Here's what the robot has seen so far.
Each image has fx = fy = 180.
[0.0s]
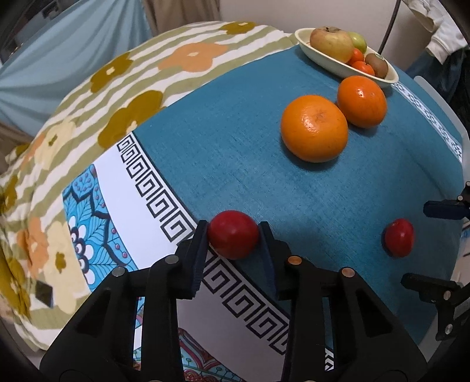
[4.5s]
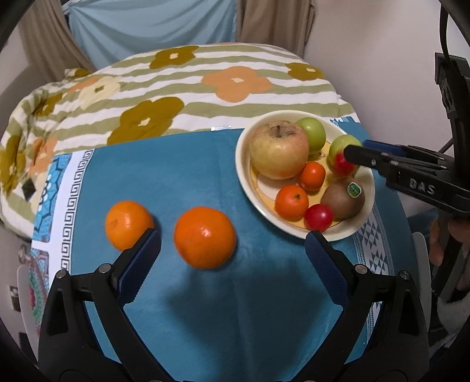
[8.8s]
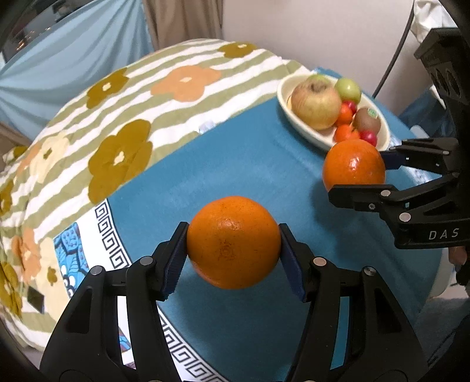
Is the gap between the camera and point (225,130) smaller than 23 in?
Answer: yes
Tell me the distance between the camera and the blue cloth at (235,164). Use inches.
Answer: Around 8.6 in.
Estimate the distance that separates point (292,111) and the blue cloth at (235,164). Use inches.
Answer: Just about 4.3 in.
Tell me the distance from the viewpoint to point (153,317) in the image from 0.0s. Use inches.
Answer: Around 1.7 in.
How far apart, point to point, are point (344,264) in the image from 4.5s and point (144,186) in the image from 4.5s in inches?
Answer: Close to 9.3 in.
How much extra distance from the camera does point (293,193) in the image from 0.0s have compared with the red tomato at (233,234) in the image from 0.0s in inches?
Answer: Around 1.4 in, I think.
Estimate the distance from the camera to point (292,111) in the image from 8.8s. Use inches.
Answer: It's roughly 8.9 in from the lens.
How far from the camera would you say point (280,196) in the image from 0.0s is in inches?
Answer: Maybe 5.5 in.
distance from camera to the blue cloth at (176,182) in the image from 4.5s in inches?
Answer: Approximately 9.0 in.
